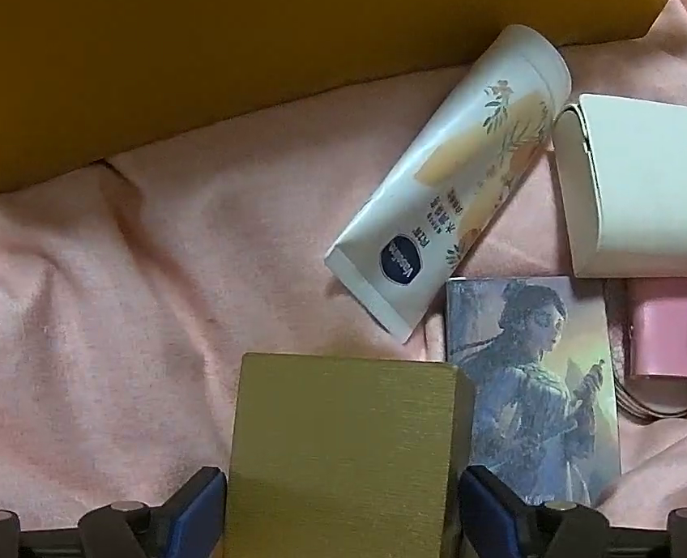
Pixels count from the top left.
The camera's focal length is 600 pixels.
If you stretched a string from the point at (514, 164) straight to the point at (189, 194), how long would it be? [inches] No need to be exact. 4 in
Looking at this photo, what's the depth of the point at (684, 86)? [inches] No need to be exact. 9 in
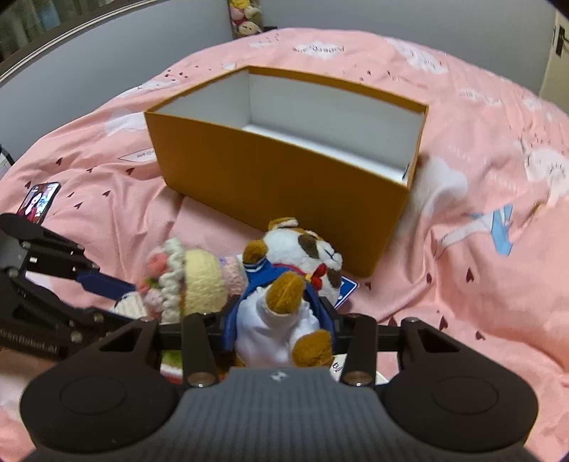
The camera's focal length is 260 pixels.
If you stretched a string from the point at (447, 260) straight to the point at (434, 83), how long would it be? [inches] No need to be exact. 24 in
Looking at this photo, what's the depth of the point at (434, 83)? [inches] No need to be exact. 22 in
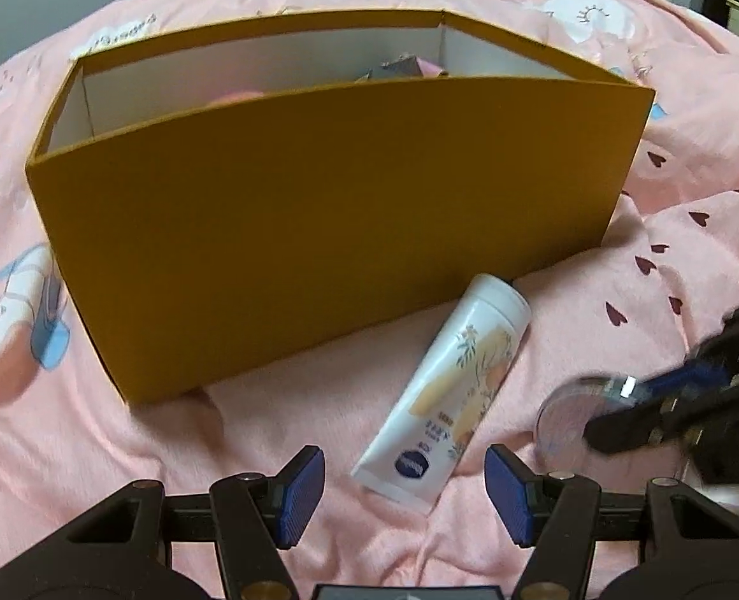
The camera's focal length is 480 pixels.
If you stretched a string from the point at (7, 416) straight to the point at (477, 171), how long would it be? [inches] No need to be exact. 10 in
Looking at this photo, what's the depth of the point at (477, 171)? [inches] No need to be exact. 8 in
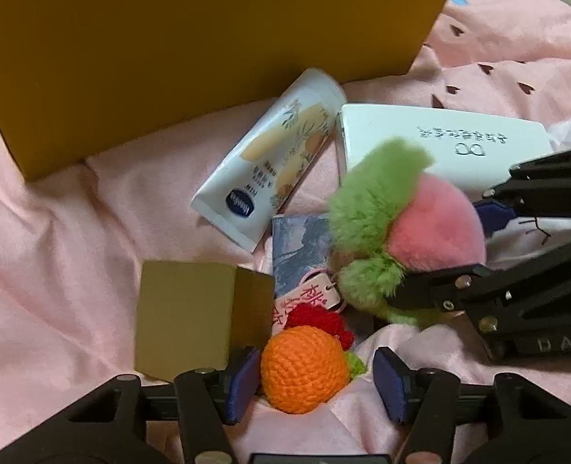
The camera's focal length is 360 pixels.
If you stretched a string from the point at (316, 390) straight to the point at (304, 150), how long would it be? [inches] No need to be exact. 5 in
Looking at this photo, what's the depth of the point at (304, 150)? [inches] No need to be exact. 8 in
